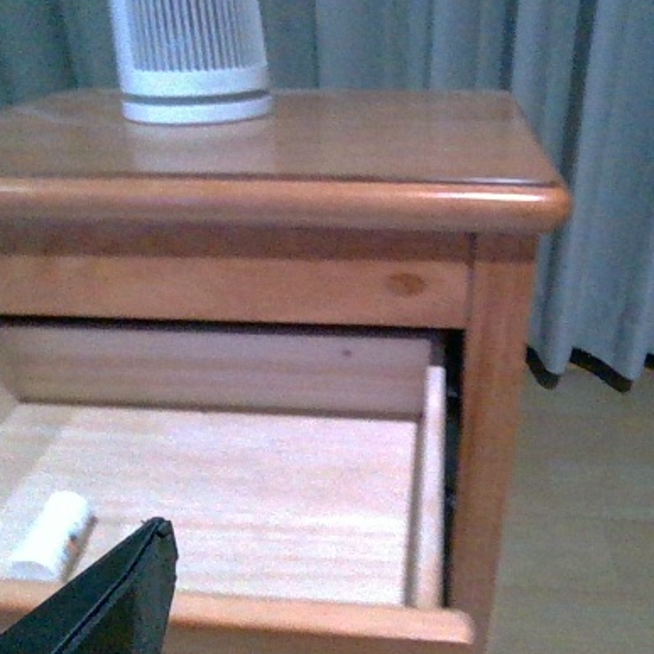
<question>Is the tiny white plastic medicine bottle at (54, 534) within a radius of 600 mm around the gripper fingertips? Return a boolean.</question>
<answer>True</answer>
